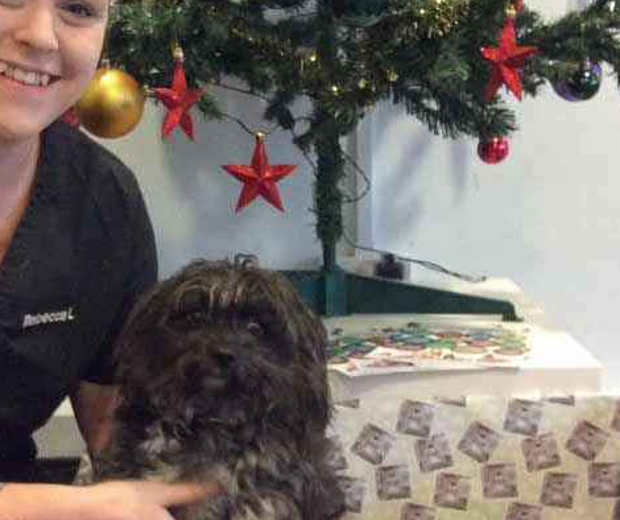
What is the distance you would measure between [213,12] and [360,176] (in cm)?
75

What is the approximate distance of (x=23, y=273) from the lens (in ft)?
3.98

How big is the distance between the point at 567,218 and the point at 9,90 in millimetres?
1603

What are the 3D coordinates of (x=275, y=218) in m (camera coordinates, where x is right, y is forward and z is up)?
(-0.08, 2.33, 0.09)

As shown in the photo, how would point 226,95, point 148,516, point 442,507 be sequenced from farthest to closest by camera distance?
point 226,95
point 442,507
point 148,516

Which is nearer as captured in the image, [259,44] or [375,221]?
[259,44]

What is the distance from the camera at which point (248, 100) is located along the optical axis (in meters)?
2.25

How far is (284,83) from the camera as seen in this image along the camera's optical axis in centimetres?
166

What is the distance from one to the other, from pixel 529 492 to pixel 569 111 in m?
1.02

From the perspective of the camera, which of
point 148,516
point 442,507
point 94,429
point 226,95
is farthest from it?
point 226,95

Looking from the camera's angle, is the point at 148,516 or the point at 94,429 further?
the point at 94,429

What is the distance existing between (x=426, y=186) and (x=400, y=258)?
191 mm

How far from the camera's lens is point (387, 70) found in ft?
5.25

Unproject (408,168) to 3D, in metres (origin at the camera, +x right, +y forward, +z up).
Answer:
(0.22, 2.34, 0.21)

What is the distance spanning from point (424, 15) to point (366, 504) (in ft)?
2.52

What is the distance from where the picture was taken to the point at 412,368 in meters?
1.66

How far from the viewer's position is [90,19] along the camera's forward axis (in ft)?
3.75

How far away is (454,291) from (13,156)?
43.2 inches

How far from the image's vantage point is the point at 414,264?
90.6 inches

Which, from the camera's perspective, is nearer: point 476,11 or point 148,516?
point 148,516

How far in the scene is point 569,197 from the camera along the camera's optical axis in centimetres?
240

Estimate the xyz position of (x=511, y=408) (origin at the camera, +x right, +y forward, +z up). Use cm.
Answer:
(30, 159, -22)

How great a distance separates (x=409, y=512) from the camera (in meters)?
1.65
